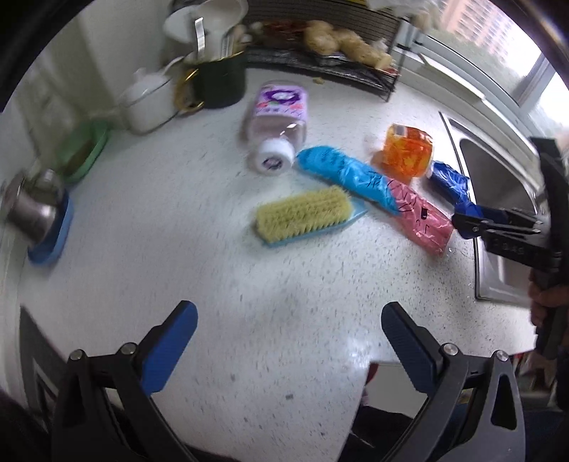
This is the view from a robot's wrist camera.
**Question:** Which one is closer up, the spot at (405, 295) or the spot at (237, 365)? Reply in plain English.
**Answer:** The spot at (237, 365) is closer.

**Question:** Estimate the distance from the camera to the spot at (244, 359). Use meters. Round it. Reply in plain English.
**Answer:** Maybe 0.18 meters.

**Question:** How far away does the spot at (323, 60) sit from the point where this was shot? Use meters. Round it. Reply in plain English.
**Answer:** The depth is 0.30 meters.

**Question:** dist the spot at (405, 295) to the spot at (122, 216)? Use meters. Round it. Reply in plain English.
**Answer:** 0.35 meters or so.

**Question:** Depth to the spot at (397, 227), please. Use meters. Round it. Reply in plain English.
**Answer:** Looks like 0.24 meters.

**Question:** Tell me if the spot at (219, 167) is beyond 0.1 meters from the camera. Write 1 for yes and 0 for no.
**Answer:** 1

**Question:** Is the spot at (122, 216) less than 0.5 meters away from where the picture was taken? Write 1 for yes and 0 for no.
**Answer:** 1

